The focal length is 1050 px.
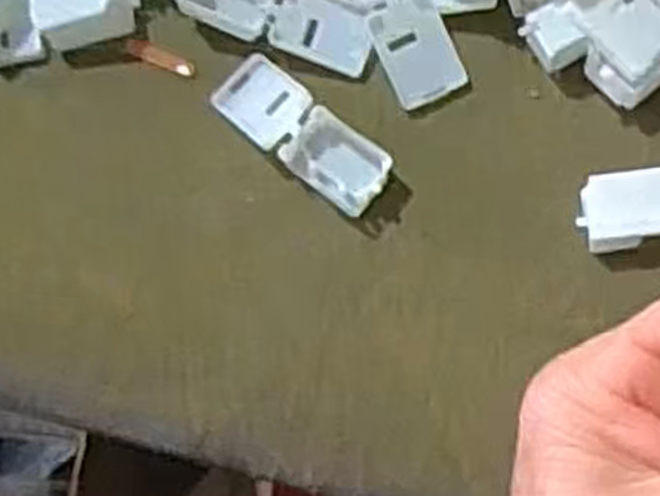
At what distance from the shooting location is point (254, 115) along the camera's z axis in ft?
0.949

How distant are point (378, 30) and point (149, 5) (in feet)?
0.222

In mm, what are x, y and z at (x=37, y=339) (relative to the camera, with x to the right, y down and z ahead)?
(-77, 24, 290)

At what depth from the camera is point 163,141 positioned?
0.303 meters

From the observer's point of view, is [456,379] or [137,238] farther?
[137,238]

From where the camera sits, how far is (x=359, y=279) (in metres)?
0.279

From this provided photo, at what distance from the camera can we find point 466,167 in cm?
28.3

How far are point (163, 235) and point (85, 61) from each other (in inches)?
2.22

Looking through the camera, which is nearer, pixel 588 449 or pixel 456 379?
pixel 588 449

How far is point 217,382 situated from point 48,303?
52 millimetres

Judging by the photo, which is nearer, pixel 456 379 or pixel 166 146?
pixel 456 379

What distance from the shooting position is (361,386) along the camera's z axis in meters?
0.273

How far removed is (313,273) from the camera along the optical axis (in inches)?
11.13

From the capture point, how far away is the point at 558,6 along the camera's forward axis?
268 millimetres

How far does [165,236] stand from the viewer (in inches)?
11.64

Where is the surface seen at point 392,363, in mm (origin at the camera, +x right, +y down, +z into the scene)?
(16, 30, 272)

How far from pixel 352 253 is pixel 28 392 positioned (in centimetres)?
9.3

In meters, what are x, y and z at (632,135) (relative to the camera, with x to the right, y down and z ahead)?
(0.081, -0.030, 0.275)

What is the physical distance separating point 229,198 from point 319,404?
0.063 m

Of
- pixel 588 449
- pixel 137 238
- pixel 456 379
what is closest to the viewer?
pixel 588 449

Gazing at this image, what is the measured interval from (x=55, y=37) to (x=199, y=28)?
0.041 m

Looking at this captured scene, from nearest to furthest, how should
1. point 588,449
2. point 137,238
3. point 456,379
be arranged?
point 588,449 < point 456,379 < point 137,238

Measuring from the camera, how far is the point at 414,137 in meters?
0.287
